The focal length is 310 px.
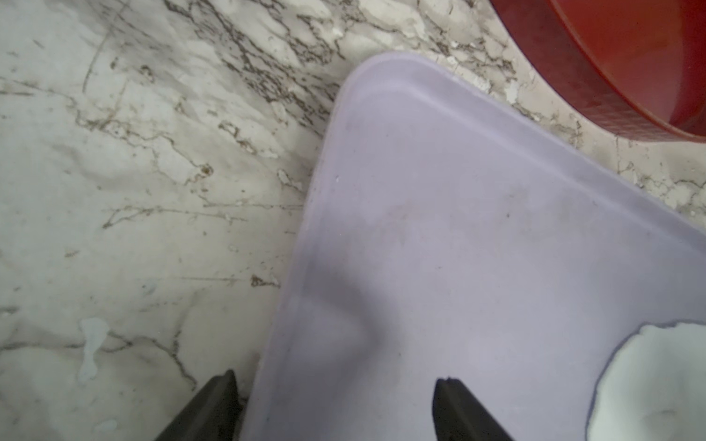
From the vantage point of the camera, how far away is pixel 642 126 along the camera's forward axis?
175 millimetres

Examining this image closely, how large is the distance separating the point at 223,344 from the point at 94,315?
36 millimetres

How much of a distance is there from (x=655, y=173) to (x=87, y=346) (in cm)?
30.6

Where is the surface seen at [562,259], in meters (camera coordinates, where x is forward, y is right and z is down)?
(0.163, 0.103, 0.018)

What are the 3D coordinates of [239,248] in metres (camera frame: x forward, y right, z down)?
(0.102, -0.038, 0.009)

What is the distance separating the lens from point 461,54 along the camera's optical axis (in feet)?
0.508

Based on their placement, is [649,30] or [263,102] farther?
[649,30]

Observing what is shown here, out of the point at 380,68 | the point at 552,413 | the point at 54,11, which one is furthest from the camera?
the point at 552,413

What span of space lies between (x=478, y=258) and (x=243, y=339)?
0.100m

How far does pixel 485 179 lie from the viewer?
14.7 centimetres

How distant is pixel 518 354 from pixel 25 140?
0.191m

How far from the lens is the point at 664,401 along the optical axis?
0.586 feet

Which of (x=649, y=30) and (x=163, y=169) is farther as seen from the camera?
(x=649, y=30)

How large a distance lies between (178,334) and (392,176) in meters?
0.090

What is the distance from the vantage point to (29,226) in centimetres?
8.0

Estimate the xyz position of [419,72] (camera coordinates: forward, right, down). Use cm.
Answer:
(13.1, 2.7, -5.7)

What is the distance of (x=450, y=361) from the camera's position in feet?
0.426

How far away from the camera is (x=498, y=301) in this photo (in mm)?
143

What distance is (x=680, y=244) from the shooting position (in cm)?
21.1

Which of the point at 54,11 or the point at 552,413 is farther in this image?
the point at 552,413

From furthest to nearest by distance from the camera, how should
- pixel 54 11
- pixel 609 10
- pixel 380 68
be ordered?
1. pixel 609 10
2. pixel 380 68
3. pixel 54 11

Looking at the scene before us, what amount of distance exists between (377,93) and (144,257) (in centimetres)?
10.0

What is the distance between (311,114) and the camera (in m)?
0.118
